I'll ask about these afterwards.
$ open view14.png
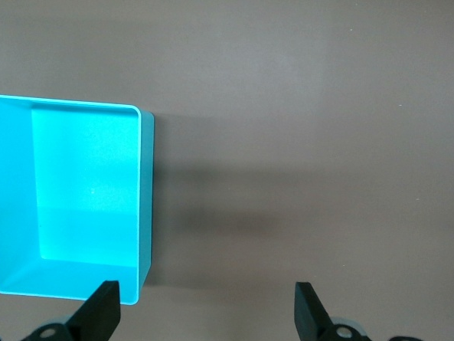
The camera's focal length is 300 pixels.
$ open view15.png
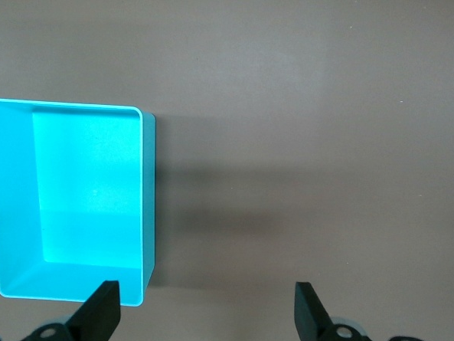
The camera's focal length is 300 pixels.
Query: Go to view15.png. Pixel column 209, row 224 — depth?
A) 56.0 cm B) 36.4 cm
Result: A
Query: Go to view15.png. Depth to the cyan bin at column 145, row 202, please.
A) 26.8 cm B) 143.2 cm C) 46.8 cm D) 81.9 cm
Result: C
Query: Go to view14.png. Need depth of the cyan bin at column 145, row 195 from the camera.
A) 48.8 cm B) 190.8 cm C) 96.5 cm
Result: A
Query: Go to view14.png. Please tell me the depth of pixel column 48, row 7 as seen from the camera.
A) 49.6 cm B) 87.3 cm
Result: A
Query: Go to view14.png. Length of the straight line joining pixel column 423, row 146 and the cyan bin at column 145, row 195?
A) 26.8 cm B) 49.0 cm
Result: B
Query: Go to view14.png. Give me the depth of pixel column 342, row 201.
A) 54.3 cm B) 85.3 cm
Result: A
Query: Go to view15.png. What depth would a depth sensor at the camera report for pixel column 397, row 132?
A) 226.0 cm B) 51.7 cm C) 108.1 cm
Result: B
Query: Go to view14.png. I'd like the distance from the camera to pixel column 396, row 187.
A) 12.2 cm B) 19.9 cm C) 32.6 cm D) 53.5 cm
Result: D
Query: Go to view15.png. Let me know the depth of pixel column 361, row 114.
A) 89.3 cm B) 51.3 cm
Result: B
